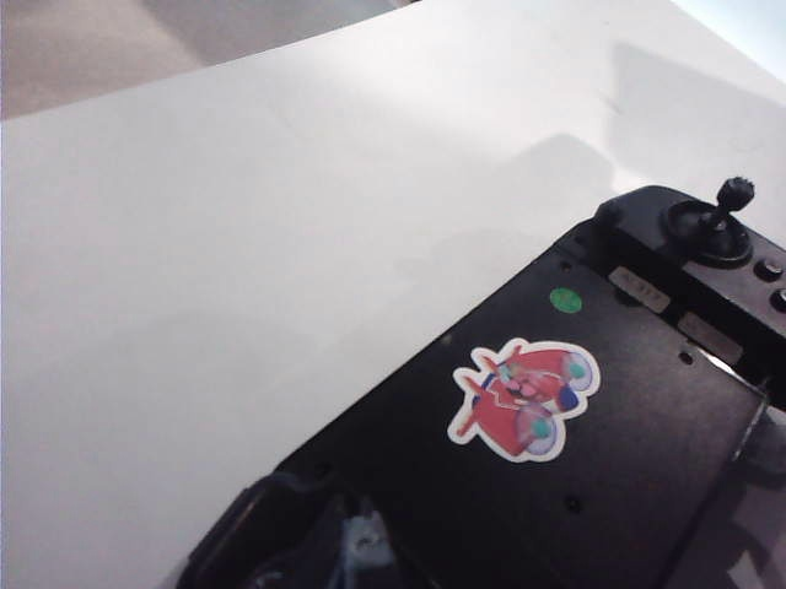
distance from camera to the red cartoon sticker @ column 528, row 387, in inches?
Approximately 6.0 in
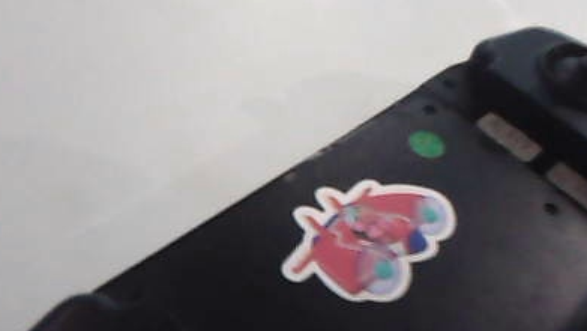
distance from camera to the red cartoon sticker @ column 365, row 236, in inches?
Approximately 6.5 in
